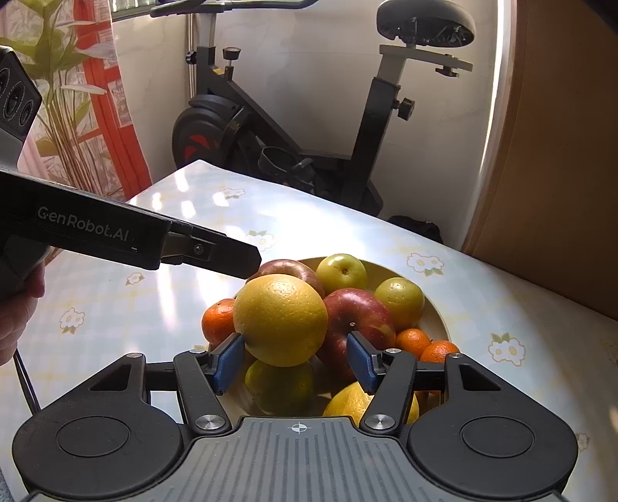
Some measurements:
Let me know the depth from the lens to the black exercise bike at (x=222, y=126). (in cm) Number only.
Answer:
83.6
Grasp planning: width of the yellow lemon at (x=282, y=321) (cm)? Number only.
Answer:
5.1
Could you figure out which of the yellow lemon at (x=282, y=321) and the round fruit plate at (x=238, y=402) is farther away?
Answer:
round fruit plate
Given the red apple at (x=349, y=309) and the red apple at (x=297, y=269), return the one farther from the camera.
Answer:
red apple at (x=297, y=269)
